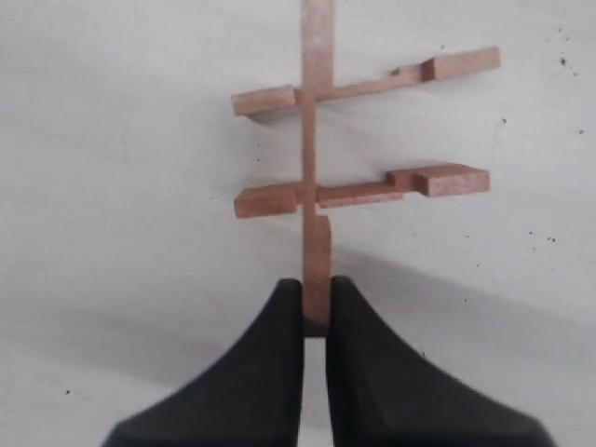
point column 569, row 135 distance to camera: 15.4 cm
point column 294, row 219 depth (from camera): 16.0 cm
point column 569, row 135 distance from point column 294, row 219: 9.6 cm
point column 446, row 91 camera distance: 15.2 cm
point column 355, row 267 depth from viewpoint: 16.4 cm
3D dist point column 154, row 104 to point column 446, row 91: 9.7 cm
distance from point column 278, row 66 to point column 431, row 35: 5.0 cm
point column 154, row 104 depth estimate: 15.3 cm
